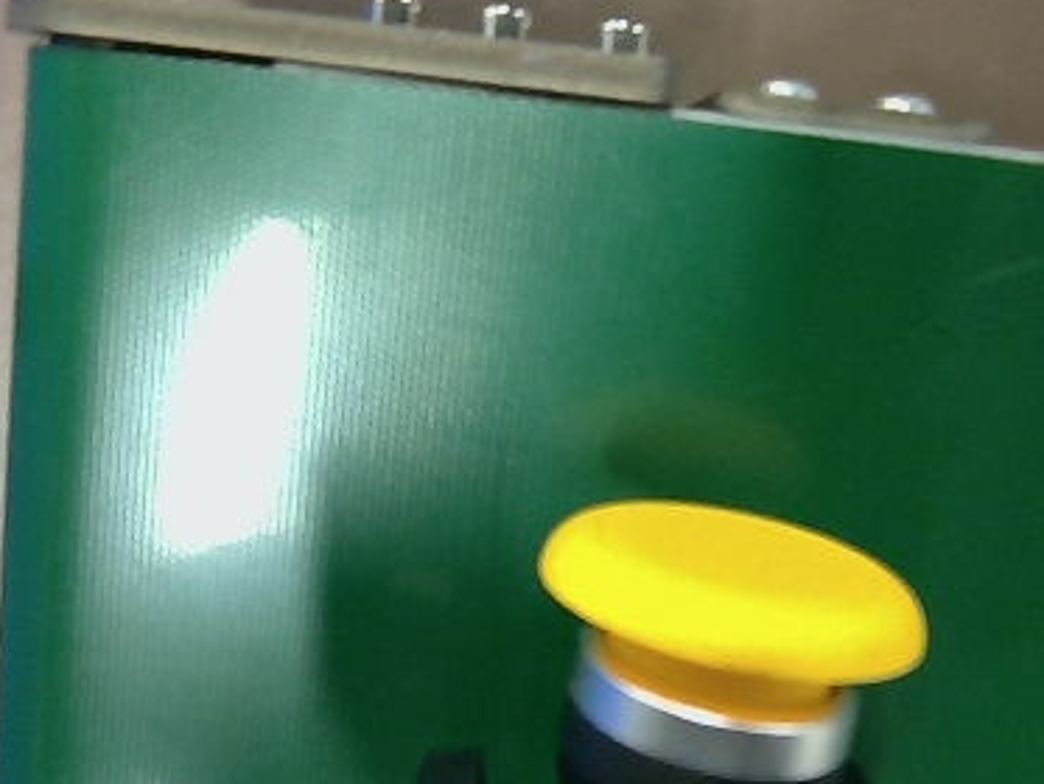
> From end to end, how long is the yellow button in centimeters?
around 4 cm
> So how far away from us is the yellow button in this picture in centimeters?
around 14 cm
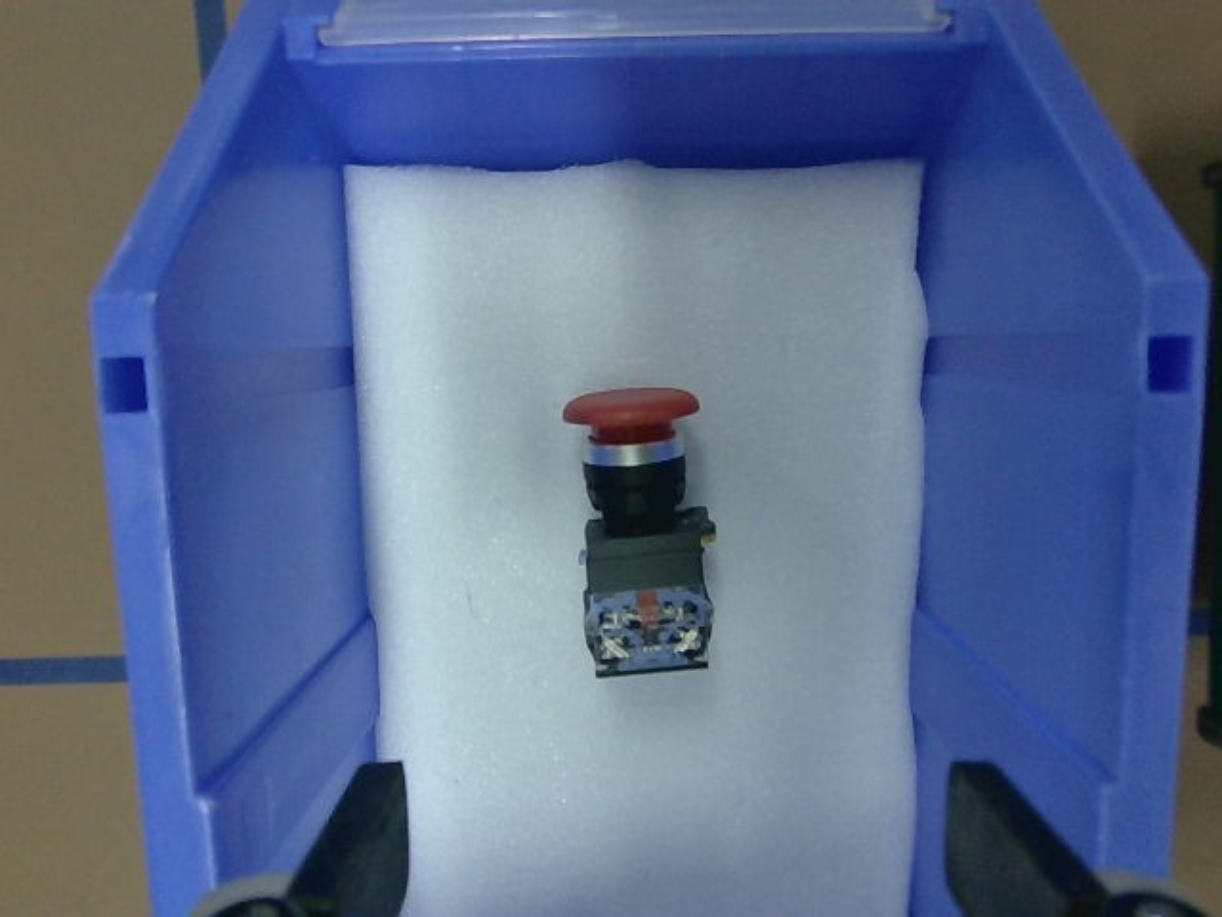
> From end to end, how long is the red button in centimeters?
around 3 cm
> So how far away from us is the blue bin in this picture in centimeters?
around 19 cm
